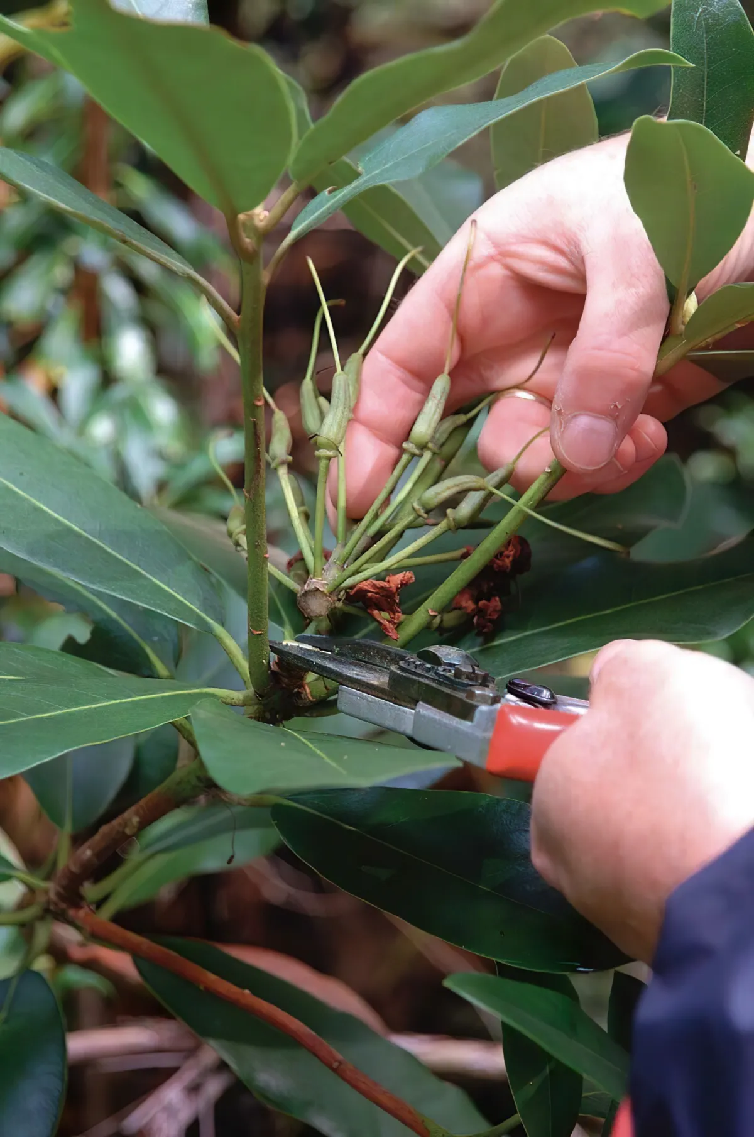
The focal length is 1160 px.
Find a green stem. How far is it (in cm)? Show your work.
Location: (255, 467)
Opposite edges: (258, 249), (258, 689)
Size in pixels = 689 − 249 = 440 px
True size ≈ 11.1 cm
Depth = focal length × true size / size in pixels = 1160 × 11.1 / 440 = 29.3 cm
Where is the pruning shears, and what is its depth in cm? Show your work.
Location: (440, 701)
Opposite edges: (269, 646), (554, 739)
Size in pixels = √((554 − 269)² + (739 − 646)²) = 300 px
True size ≈ 8.0 cm
Depth = focal length × true size / size in pixels = 1160 × 8.0 / 300 = 30.9 cm
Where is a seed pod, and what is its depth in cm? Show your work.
Location: (335, 417)
Opposite edges: (327, 457), (345, 372)
Size in pixels = √((345 − 327)² + (457 − 372)²) = 87 px
True size ≈ 2.7 cm
Depth = focal length × true size / size in pixels = 1160 × 2.7 / 87 = 36.0 cm
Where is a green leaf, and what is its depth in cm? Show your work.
Location: (455, 131)
Opposite edges: (291, 230), (670, 53)
Size in pixels = √((670 − 291)² + (230 − 53)²) = 418 px
True size ≈ 10.6 cm
Depth = focal length × true size / size in pixels = 1160 × 10.6 / 418 = 29.4 cm
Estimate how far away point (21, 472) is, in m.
0.39
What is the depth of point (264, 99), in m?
0.24
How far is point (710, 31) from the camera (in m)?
0.33
